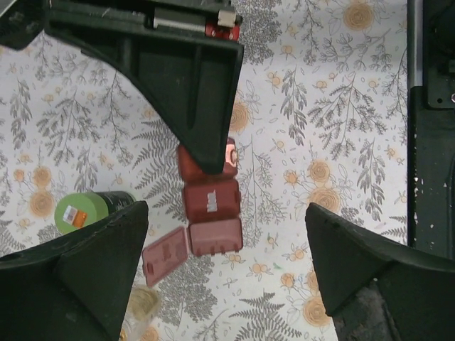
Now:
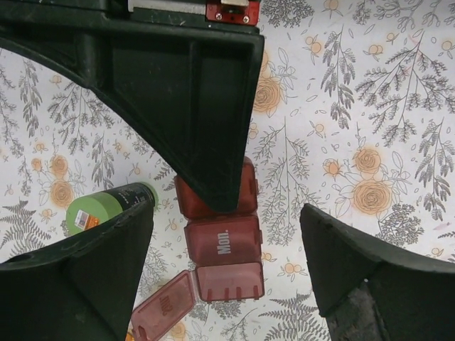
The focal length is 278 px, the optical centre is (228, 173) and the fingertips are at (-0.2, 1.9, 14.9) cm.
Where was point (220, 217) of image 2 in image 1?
[209, 181]
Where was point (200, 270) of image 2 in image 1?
[192, 228]
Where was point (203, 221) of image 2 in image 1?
[197, 184]
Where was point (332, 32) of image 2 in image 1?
[288, 70]
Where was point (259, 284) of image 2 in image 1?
[239, 244]
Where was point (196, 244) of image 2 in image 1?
[191, 203]
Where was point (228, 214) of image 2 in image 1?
[215, 179]
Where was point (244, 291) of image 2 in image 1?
[226, 248]
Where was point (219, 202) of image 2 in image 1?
[209, 165]
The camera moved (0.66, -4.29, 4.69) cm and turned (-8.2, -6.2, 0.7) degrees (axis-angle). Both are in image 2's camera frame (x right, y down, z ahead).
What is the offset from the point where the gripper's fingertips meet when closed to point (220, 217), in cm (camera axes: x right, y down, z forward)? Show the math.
Match in image 1: (209, 181)
Lens distortion: small
With the camera's turn undone = (209, 181) rotated by (8.2, 6.2, -0.7) degrees = (239, 141)
Disparity in y = 141 - 217 = -76 px
Pixels from centre = 141 - 173 = -32 px
Depth = (focal length × move down - pixels from centre × move ahead) / disparity = (278 × (-4.29) - (-32) × 4.69) / (-76) = (-1192.62 - (-150.08)) / (-76) = -1042.54 / (-76) = 13.7 cm
Right of the camera = (x - centre x) × depth / focal length = (220 - 228) × 13.7 / 278 = -0.4 cm
Down from the camera = (y - centre y) × depth / focal length = (217 - 173) × 13.7 / 278 = 2.2 cm
Offset = (right, down, depth) - fingertips = (-0.4, 2.2, 13.7) - (-0.2, 1.9, 14.9) = (-0.2, 0.3, -1.2) cm
Would the fingertips close on that exact spot? yes
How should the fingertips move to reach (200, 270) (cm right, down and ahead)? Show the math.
Match in image 1: (192, 228)
Lens distortion: small
With the camera's turn undone = (192, 228) rotated by (8.2, 6.2, -0.7) degrees = (223, 187)
Disparity in y = 187 - 270 = -83 px
Pixels from centre = 187 - 173 = 14 px
Depth = (focal length × move down - pixels from centre × move ahead) / disparity = (278 × (-4.29) - 14 × 4.69) / (-83) = (-1192.62 - 65.66) / (-83) = -1258.28 / (-83) = 15.2 cm
Right of the camera = (x - centre x) × depth / focal length = (200 - 228) × 15.2 / 278 = -1.5 cm
Down from the camera = (y - centre y) × depth / focal length = (270 - 173) × 15.2 / 278 = 5.3 cm
Offset = (right, down, depth) - fingertips = (-1.5, 5.3, 15.2) - (-0.2, 1.9, 14.9) = (-1.3, 3.4, 0.3) cm
Would the fingertips close on that exact spot? no
